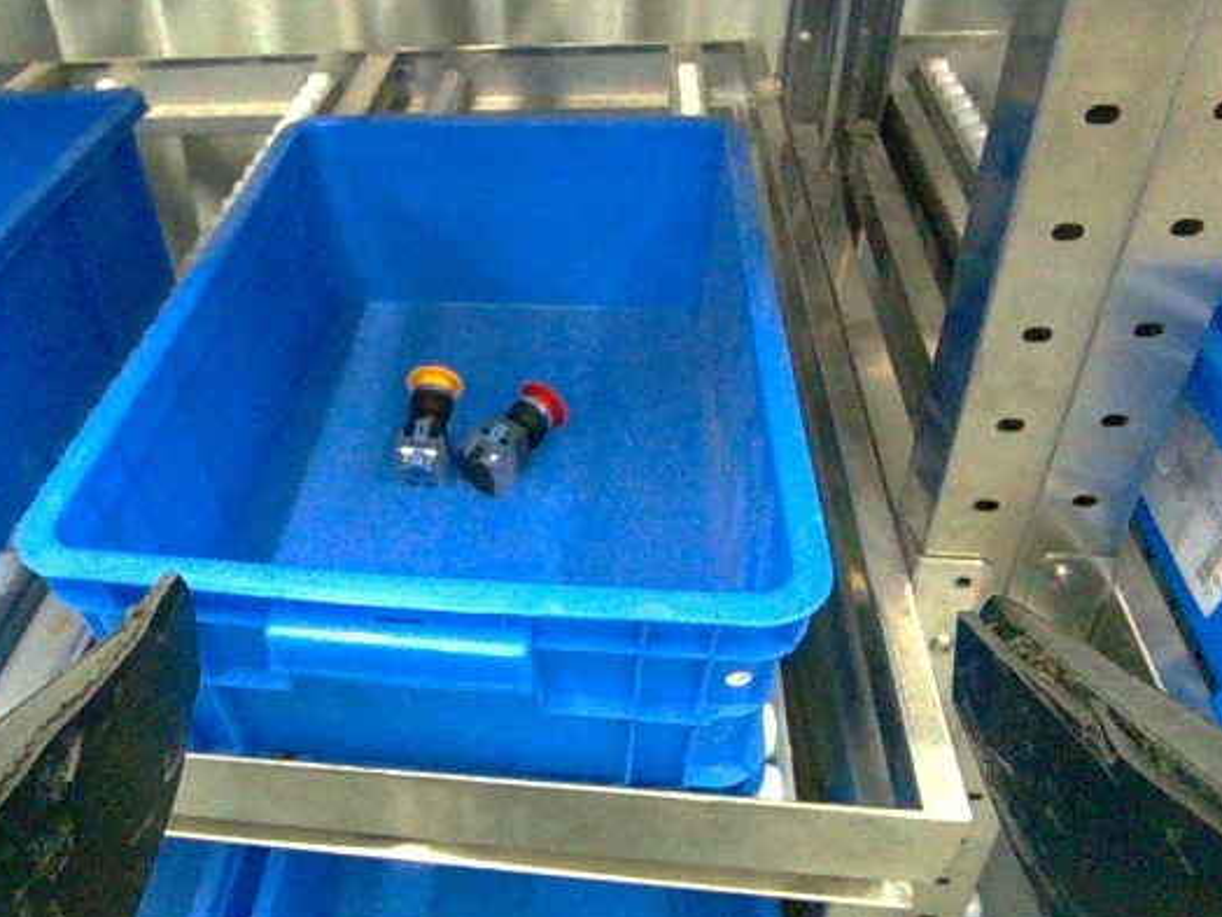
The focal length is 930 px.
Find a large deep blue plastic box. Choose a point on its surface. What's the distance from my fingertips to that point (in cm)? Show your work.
Where the fingertips would meet: at (567, 628), depth ≈ 10.0 cm
Large deep blue plastic box: at (591, 628), depth ≈ 34.4 cm
Ahead = object depth − fingertip depth = 34.4 − 10.0 = 24.4 cm
Right of the fingertips ≈ 2.8 cm
Down from the fingertips ≈ 5.5 cm
Distance = √(ahead² + right² + down²) = √(24.4² + 2.8² + 5.5²) = 25.2 cm
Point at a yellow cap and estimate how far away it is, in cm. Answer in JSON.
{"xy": [444, 379], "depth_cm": 64.7}
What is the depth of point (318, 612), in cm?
35.1
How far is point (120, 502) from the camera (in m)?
0.43
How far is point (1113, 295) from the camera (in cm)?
36.2
